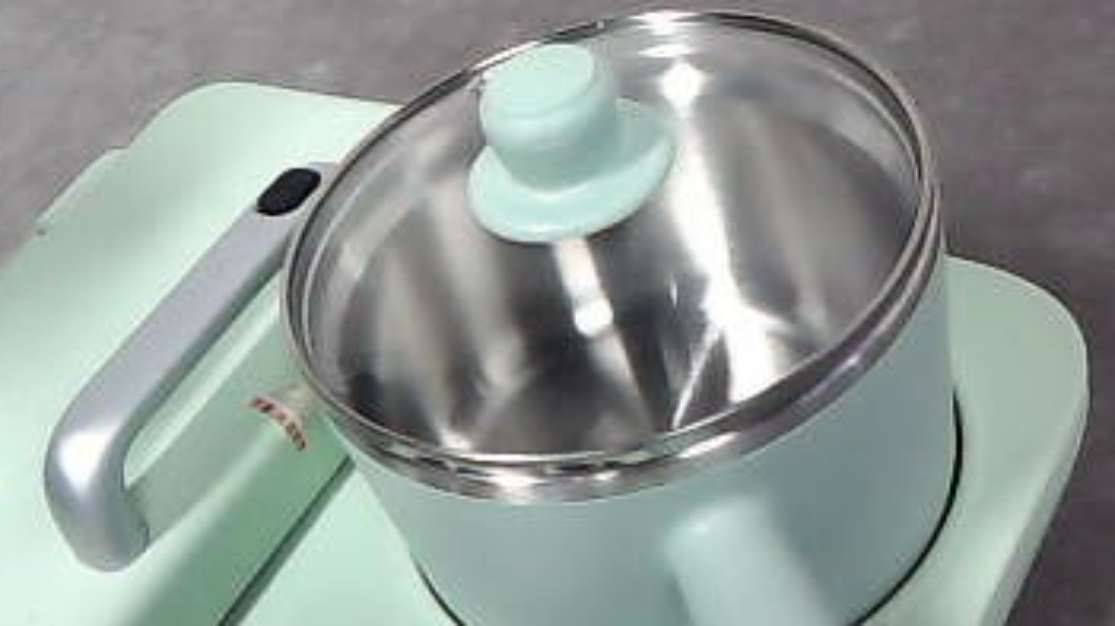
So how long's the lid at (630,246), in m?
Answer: 0.152 meters.
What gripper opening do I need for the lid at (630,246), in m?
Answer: 0.100 meters.
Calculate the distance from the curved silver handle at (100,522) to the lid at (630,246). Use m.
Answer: 0.164 meters.
